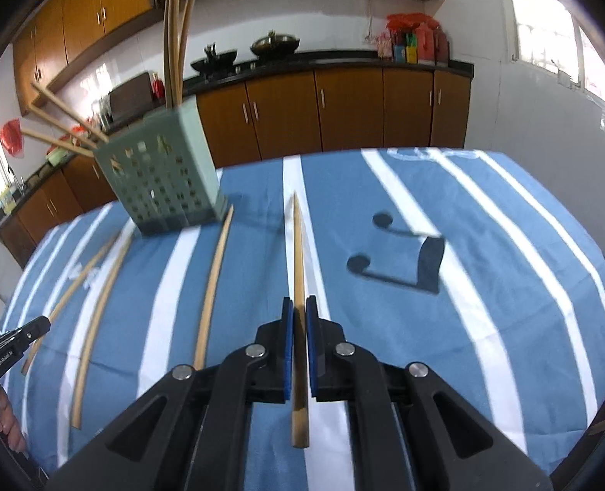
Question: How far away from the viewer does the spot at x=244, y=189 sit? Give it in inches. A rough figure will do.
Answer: Looks like 12 in.

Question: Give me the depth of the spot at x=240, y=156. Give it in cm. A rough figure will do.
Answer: It's about 131 cm away.

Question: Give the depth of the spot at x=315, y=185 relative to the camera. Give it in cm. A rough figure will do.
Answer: It's about 30 cm away.

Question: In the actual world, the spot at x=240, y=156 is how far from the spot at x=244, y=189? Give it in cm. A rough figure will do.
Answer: It's about 113 cm.

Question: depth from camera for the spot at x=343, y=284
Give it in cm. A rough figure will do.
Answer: It's roughly 19 cm from the lens.

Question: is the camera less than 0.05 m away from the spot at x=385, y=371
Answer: Nope.

